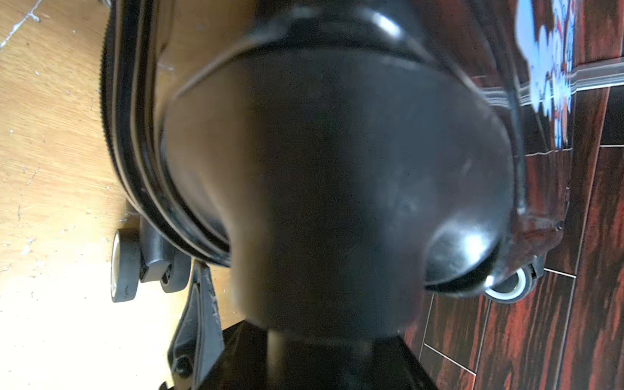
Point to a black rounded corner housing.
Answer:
(332, 180)

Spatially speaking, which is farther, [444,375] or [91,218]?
[91,218]

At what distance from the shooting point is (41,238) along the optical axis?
0.20 meters

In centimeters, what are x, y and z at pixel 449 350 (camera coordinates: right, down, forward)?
(31.9, 33.7, 59.8)

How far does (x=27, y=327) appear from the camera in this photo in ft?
0.65

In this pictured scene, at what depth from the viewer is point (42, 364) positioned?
0.678ft

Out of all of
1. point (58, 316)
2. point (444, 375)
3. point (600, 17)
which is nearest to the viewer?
point (444, 375)

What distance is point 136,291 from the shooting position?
222mm

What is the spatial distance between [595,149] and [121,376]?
0.79 metres

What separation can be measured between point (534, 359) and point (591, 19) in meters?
0.57

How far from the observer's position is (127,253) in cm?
21.2

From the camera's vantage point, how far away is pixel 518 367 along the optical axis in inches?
19.89

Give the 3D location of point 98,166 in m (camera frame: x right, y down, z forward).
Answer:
(-0.185, -0.023, 0.212)

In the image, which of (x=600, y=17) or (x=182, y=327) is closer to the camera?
(x=182, y=327)

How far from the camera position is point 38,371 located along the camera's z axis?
0.20m

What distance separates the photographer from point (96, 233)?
21.8cm

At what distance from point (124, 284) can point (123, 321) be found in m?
0.06

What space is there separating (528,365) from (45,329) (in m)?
0.73
